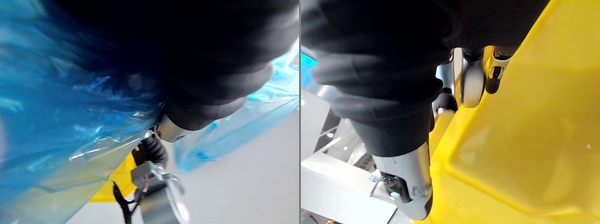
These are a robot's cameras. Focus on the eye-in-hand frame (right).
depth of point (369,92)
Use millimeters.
47 millimeters.
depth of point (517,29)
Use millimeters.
63 millimeters.
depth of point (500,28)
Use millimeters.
60 millimeters.
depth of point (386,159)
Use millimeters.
62 millimeters.
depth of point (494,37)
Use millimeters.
65 millimeters.
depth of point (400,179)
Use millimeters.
67 millimeters.
